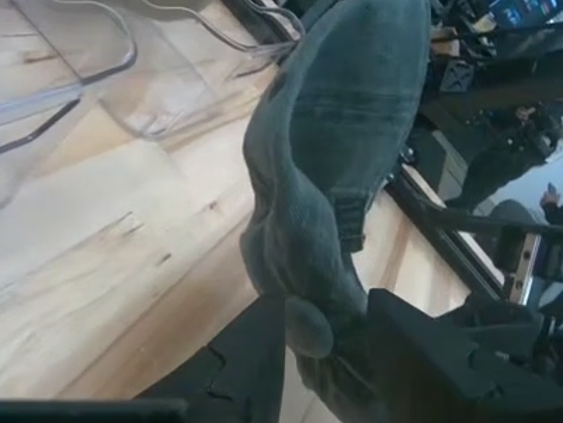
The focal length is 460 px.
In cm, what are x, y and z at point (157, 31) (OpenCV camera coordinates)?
(-12.1, -17.7, 45.6)

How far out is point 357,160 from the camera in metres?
0.163

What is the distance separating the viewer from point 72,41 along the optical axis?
0.356 meters

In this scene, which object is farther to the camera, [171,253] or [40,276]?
[171,253]

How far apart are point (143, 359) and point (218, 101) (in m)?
0.291

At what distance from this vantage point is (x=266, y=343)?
7.5 cm

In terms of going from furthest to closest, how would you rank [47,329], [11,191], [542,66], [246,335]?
[542,66], [11,191], [47,329], [246,335]

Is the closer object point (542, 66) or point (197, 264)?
point (197, 264)

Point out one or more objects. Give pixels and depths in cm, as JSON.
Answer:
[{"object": "hat", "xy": [326, 158], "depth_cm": 15.8}]

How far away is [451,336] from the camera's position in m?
0.078

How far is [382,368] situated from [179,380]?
4.7cm

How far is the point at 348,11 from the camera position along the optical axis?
152 millimetres

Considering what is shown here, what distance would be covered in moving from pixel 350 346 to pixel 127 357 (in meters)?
0.156

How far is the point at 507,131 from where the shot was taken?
1.864 meters

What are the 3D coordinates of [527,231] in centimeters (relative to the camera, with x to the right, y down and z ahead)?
(16.7, 1.3, 30.4)

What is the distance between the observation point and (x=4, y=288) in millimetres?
215

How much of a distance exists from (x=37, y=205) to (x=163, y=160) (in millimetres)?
113

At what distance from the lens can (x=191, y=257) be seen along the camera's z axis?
1.024 ft
